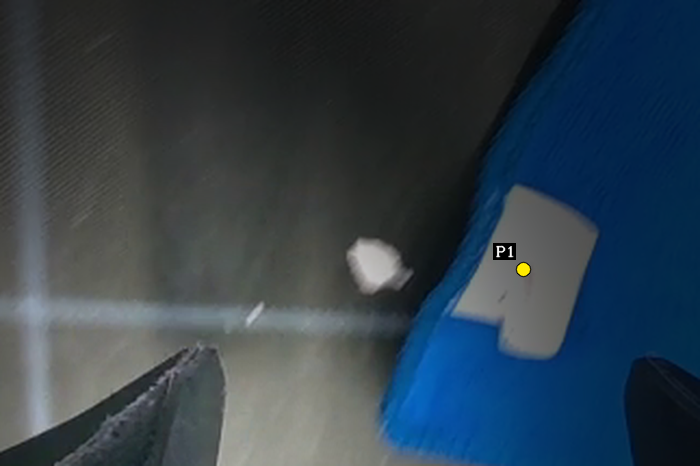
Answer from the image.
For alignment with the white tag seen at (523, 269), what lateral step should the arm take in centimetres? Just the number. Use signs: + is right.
1.8

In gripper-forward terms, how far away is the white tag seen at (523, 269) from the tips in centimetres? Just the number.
2.0

